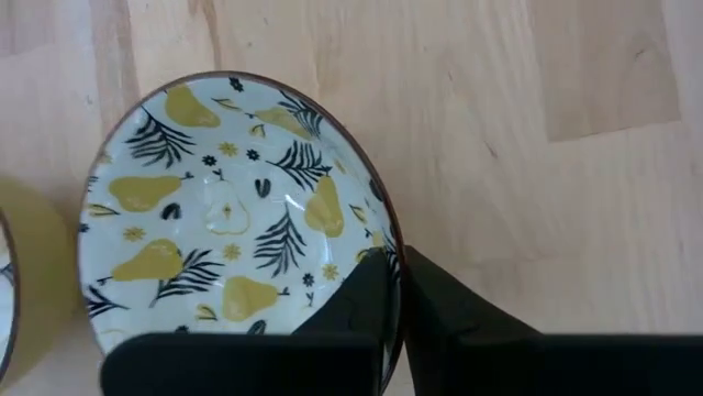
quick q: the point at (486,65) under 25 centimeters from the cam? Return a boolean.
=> true
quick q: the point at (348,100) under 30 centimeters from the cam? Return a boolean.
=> true
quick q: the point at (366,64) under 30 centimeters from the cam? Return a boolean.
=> true
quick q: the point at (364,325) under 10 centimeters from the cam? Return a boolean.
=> true
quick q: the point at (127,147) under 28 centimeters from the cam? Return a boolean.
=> true
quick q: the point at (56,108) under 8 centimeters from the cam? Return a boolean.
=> false
